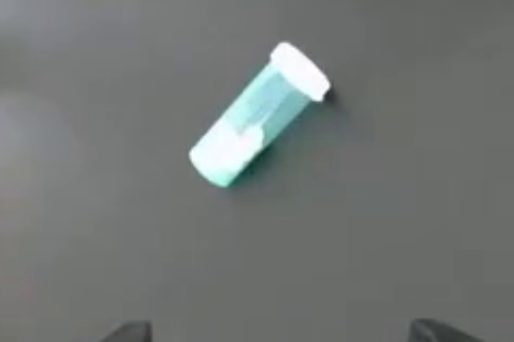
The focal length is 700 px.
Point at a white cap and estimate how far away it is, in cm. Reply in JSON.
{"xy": [297, 65], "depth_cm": 28.2}
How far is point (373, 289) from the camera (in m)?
0.247
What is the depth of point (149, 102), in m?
0.368
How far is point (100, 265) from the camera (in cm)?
35.6
